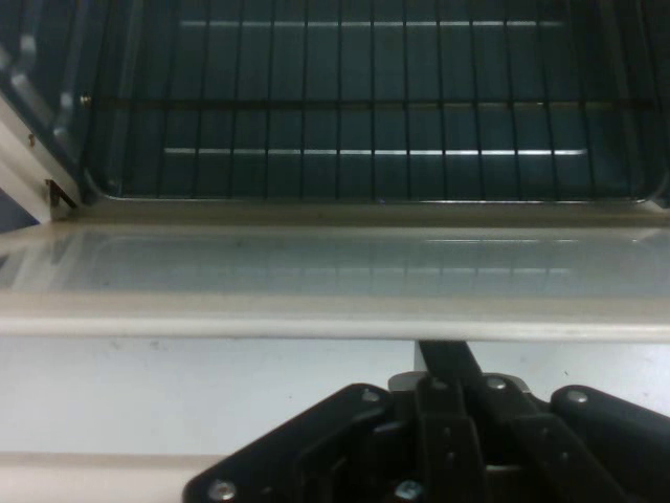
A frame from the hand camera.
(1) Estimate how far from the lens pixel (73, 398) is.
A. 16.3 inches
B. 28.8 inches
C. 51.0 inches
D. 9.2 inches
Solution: A
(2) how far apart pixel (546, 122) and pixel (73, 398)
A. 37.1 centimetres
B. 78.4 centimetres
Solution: A
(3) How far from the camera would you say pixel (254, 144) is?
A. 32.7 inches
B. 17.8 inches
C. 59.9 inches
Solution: B
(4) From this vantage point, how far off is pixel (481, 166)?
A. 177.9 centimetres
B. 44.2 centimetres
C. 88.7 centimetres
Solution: B
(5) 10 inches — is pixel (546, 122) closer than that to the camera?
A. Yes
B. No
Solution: B
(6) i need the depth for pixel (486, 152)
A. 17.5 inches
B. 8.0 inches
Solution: A
